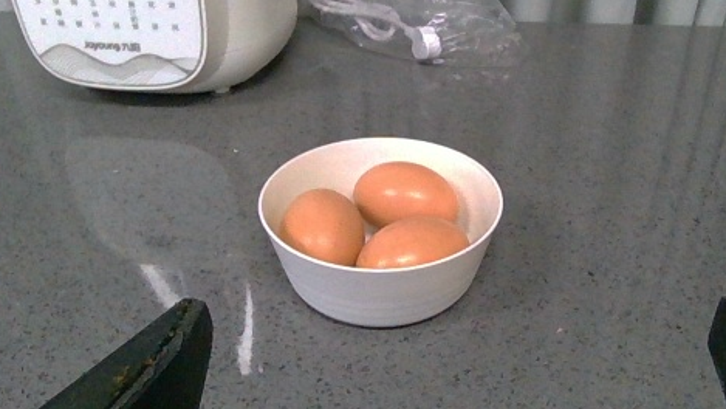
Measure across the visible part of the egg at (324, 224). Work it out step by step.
True size ≈ 4.2 cm
Edges: (286, 209), (362, 239)
Size in the image = sqrt((362 - 286)^2 + (239 - 209)^2) = 82 px
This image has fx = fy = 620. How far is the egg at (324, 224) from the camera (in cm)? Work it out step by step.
Distance = focal length * true size / size in the image = 620 * 4.2 / 82 = 31.8 cm
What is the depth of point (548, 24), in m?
0.711
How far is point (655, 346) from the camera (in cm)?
28.1
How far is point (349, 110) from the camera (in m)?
0.501
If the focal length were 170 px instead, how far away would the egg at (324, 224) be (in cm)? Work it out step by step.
Distance = focal length * true size / size in the image = 170 * 4.2 / 82 = 8.7 cm
